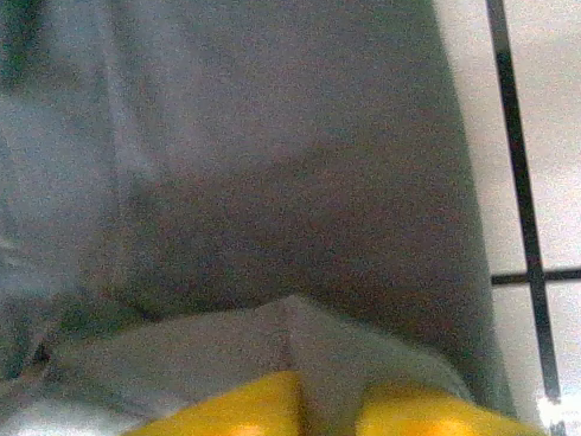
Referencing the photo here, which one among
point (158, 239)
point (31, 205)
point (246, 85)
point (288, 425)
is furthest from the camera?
point (31, 205)

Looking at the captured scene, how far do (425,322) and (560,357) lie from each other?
39 millimetres

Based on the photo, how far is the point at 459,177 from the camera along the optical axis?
0.400 ft

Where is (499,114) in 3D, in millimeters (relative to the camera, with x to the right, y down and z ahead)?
(54, -27, 118)

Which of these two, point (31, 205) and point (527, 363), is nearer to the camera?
point (527, 363)

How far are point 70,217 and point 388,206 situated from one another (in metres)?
0.124

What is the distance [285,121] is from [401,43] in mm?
38

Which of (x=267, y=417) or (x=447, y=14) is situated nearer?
(x=267, y=417)

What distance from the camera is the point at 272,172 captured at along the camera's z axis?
14.1 cm

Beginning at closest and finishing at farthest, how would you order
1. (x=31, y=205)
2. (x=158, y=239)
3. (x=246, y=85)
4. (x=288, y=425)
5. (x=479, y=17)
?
1. (x=288, y=425)
2. (x=479, y=17)
3. (x=246, y=85)
4. (x=158, y=239)
5. (x=31, y=205)

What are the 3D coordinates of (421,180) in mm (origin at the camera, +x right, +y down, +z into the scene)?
(36, -10, 125)

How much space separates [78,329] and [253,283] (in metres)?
0.093

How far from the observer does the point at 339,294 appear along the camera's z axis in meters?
0.140

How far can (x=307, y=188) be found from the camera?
13.8 centimetres

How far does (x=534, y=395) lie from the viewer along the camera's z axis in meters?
0.132

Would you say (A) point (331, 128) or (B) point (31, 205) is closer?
(A) point (331, 128)

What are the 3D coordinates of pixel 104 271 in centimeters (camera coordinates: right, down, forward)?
(-7.1, 2.1, 18.3)

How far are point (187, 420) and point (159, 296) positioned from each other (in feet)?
0.346

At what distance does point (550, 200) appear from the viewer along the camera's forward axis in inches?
4.63

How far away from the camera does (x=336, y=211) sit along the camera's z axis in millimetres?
136

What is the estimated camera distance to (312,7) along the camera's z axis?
0.126m

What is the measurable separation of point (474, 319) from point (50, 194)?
160 mm

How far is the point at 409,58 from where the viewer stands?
119 millimetres
